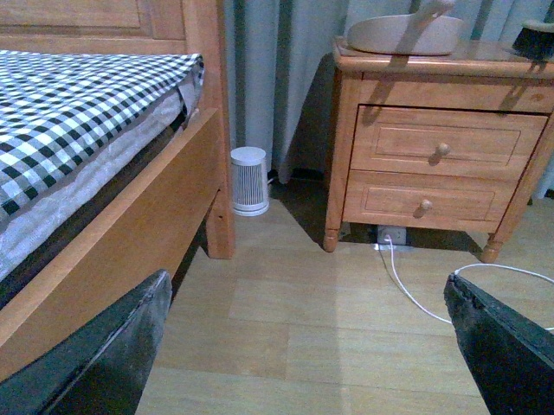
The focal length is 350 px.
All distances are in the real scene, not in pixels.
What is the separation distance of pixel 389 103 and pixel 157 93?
471 mm

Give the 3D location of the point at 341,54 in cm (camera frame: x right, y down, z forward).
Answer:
(13.3, -32.3, 70.1)

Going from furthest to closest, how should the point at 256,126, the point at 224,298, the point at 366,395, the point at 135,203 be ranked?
the point at 256,126 → the point at 224,298 → the point at 366,395 → the point at 135,203

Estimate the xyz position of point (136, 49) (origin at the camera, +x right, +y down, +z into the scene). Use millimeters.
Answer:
(-260, -303, 637)

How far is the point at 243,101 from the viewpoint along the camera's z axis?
95.7 cm

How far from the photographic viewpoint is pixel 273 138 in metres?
1.030

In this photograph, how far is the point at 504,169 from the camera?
2.453ft

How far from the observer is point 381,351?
680mm

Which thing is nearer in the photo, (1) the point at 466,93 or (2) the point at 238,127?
(1) the point at 466,93

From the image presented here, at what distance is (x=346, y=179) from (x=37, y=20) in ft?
2.264

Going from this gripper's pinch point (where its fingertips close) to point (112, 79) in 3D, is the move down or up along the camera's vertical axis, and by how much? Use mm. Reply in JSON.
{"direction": "up", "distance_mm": 193}

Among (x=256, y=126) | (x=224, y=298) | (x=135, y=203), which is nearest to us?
(x=135, y=203)

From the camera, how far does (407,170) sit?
782mm

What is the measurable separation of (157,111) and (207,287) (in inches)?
18.43

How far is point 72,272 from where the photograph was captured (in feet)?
0.895

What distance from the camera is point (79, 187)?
312mm

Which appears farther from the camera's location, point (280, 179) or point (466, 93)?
point (280, 179)

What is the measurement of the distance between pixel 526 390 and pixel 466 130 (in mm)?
761

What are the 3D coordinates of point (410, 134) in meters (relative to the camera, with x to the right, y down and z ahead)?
(0.288, -0.167, 0.738)

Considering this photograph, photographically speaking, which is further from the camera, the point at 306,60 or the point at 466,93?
the point at 306,60

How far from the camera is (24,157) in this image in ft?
0.853

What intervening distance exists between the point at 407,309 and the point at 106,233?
26.12 inches

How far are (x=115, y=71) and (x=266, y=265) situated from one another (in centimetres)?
55.9

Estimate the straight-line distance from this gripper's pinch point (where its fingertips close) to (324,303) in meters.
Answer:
0.709

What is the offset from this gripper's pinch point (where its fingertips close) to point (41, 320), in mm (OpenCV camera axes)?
(-176, 56, 142)

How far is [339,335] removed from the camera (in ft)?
2.324

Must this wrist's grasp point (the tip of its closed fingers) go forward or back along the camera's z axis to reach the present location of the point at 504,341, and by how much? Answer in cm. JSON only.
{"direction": "back", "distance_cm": 2.4}
